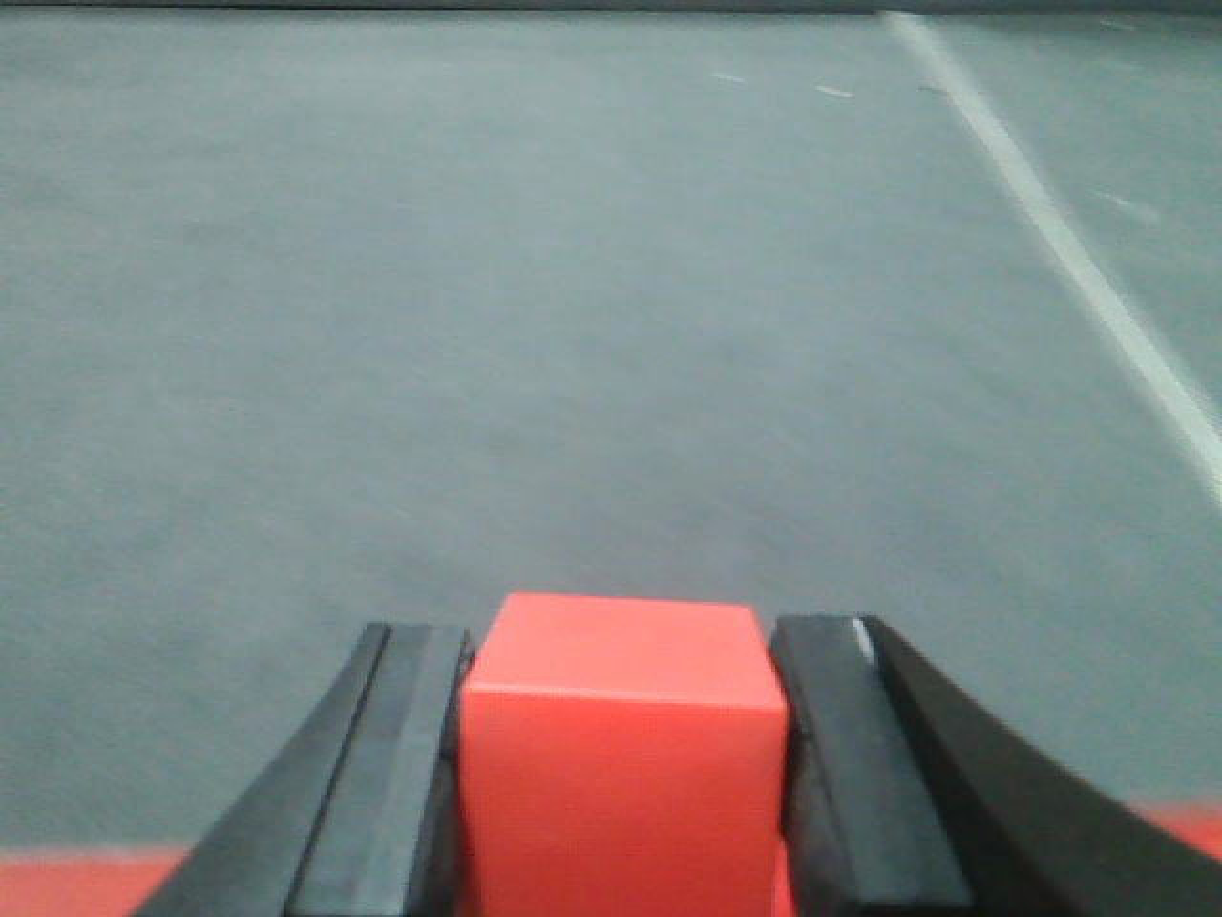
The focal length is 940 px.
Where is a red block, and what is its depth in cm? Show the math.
Pixel: (621, 721)
Endpoints: (461, 755), (783, 755)
Apparent span = 783 − 461 = 322 px
Physical span ≈ 3.2 cm
Distance = focal length × physical span / apparent span = 940 × 3.2 / 322 = 9.3 cm
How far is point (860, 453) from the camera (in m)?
0.49
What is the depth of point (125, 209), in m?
0.66
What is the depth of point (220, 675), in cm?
38.0
